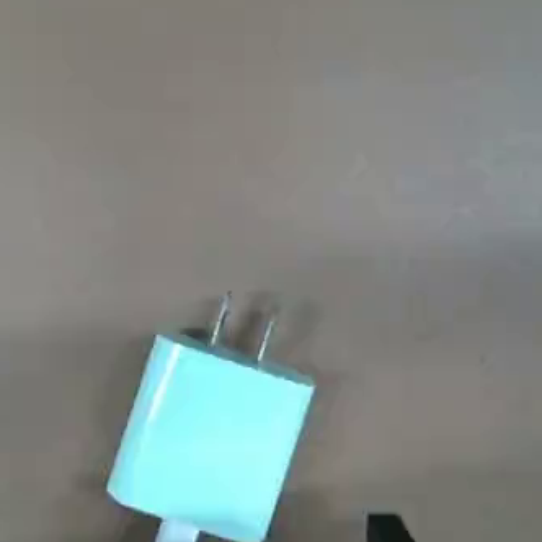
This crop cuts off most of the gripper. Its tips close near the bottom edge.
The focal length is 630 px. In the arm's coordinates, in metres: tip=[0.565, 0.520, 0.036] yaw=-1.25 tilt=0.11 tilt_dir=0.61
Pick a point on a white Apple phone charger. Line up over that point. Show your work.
White Apple phone charger: at (211, 439)
Spot straight below the gripper: (186, 519)
Offset right in the picture ≈ 0.006 m
Offset up in the picture ≈ 0.021 m
Picture right, in the arm's axes = (cos(yaw), sin(yaw)) = (cos(-1.25), sin(-1.25)) = (0.315, -0.949)
Picture up, in the arm's axes = (-sin(yaw), cos(yaw)) = (0.949, 0.315)
Move = offset right × picture right + offset up × picture up = 0.006 × (0.315, -0.949) + 0.021 × (0.949, 0.315) = (0.022, 0.001) m
New position = tip + move = (0.565, 0.520) + (0.022, 0.001) = (0.587, 0.521) m
Distance to move = √(0.022² + 0.001²) = 0.022 m
Lined up before moving (within 0.02 m)? 0.022 ≥ 0.02, so no
